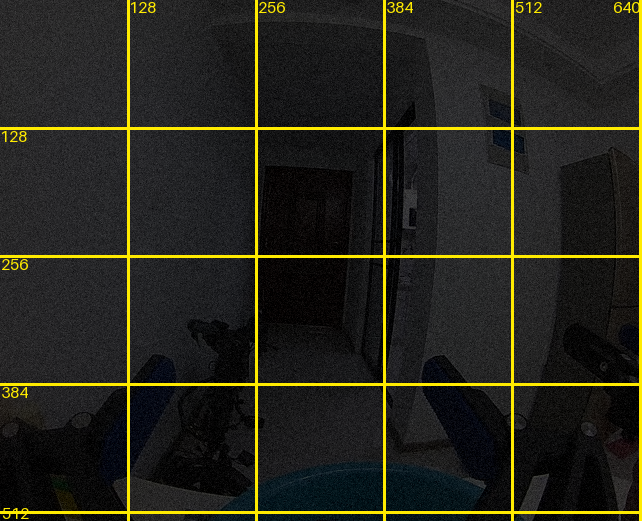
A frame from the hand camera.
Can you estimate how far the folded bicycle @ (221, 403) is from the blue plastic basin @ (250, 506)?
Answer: 71 cm
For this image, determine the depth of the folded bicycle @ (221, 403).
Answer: 85 cm
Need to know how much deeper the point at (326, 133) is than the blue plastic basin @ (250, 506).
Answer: 308 cm
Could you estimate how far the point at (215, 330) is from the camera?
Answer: 77 cm
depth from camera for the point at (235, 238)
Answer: 260 cm
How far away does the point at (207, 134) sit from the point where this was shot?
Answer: 157 cm
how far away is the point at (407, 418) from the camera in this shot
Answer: 144 cm
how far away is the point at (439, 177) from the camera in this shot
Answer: 136 cm
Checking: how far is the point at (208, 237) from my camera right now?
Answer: 180 cm
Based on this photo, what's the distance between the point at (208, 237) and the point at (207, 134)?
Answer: 65 cm
